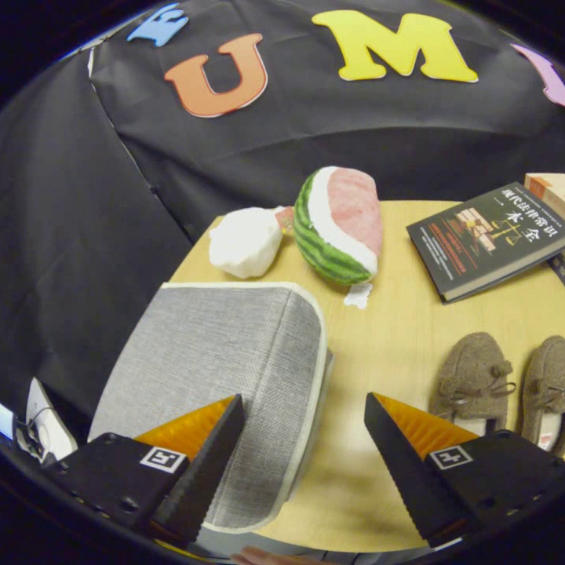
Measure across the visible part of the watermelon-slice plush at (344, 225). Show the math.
Actual size ≈ 13.9 cm
Opposite edges: (293, 225), (381, 225)
Apparent size = 381 - 293 = 88 px
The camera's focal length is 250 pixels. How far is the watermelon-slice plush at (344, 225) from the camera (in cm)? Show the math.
Distance = focal length · actual size / apparent size = 250 · 13.9 / 88 = 39.5 cm
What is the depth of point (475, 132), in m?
0.397
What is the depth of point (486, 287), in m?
0.315
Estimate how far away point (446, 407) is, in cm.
20.8
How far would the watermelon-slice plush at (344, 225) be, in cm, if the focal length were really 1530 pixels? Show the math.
Distance = focal length · actual size / apparent size = 1530 · 13.9 / 88 = 241.7 cm
